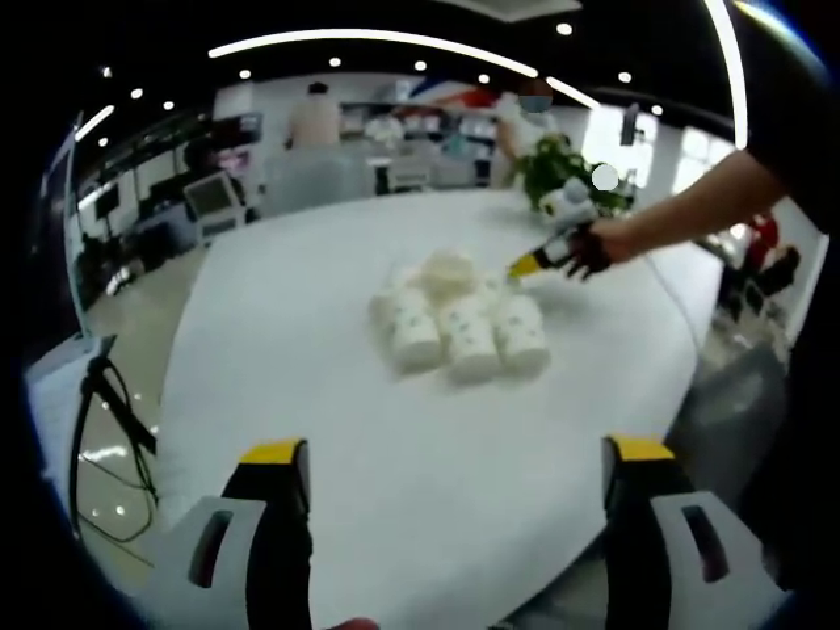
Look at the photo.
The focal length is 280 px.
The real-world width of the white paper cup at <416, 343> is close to 54mm.
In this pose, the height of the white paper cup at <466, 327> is 64mm.
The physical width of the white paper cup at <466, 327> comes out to 49mm.
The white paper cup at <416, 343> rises 62mm from the table.
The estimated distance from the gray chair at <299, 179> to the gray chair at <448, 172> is 2394mm.
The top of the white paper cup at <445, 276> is 83mm above the table.
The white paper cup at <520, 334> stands 64mm high.
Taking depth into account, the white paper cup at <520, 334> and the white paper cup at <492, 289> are 97mm apart.
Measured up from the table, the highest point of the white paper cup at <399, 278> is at 70mm.
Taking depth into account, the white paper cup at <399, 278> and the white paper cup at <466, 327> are 125mm apart.
